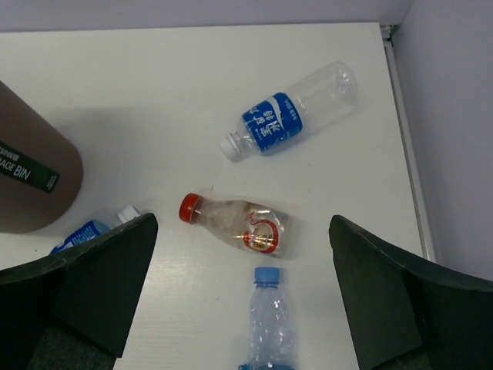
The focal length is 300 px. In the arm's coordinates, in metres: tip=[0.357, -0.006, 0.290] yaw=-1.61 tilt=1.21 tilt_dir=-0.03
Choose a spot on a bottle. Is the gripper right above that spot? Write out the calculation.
Bottle: pixel (320, 99)
Spot straight below the gripper: (254, 265)
Error right in the picture: about 0.103 m
Error up in the picture: about 0.254 m
Picture right, in the arm's axes = (cos(yaw), sin(yaw)) = (cos(-1.61), sin(-1.61)) = (-0.039, -0.999)
Picture up, in the arm's axes = (-sin(yaw), cos(yaw)) = (0.999, -0.039)
Move = error right * picture right + error up * picture up = 0.103 * (-0.039, -0.999) + 0.254 * (0.999, -0.039) = (0.250, -0.113) m
Goal = tip + move = (0.357, -0.006) + (0.250, -0.113) = (0.607, -0.119) m
Distance to move = sqrt(0.250^2 + (-0.113)^2) = 0.274 m
Lined up (within 0.02 m)? 0.274 >= 0.02, so no
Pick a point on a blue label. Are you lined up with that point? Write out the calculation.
Blue label: pixel (273, 121)
Spot straight below the gripper: (254, 265)
Error right in the picture: about 0.025 m
Error up in the picture: about 0.181 m
Picture right, in the arm's axes = (cos(yaw), sin(yaw)) = (cos(-1.61), sin(-1.61)) = (-0.039, -0.999)
Picture up, in the arm's axes = (-sin(yaw), cos(yaw)) = (0.999, -0.039)
Move = error right * picture right + error up * picture up = 0.025 * (-0.039, -0.999) + 0.181 * (0.999, -0.039) = (0.180, -0.032) m
Goal = tip + move = (0.357, -0.006) + (0.180, -0.032) = (0.537, -0.038) m
Distance to move = sqrt(0.180^2 + (-0.032)^2) = 0.183 m
Lined up (within 0.02 m)? 0.183 >= 0.02, so no
